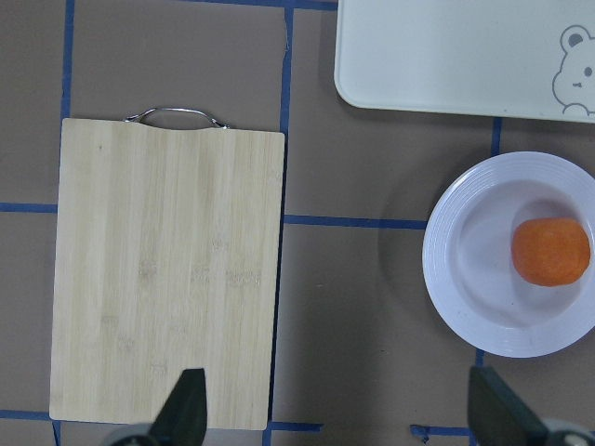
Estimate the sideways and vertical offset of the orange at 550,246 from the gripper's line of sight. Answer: 23.4cm right; 0.5cm up
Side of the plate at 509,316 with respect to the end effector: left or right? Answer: right
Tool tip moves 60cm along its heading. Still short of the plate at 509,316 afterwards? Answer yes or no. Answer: no
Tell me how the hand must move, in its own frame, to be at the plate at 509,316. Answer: 21.8cm right; 8.0cm down; 31.4cm forward
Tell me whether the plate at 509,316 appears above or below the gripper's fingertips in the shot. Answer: above
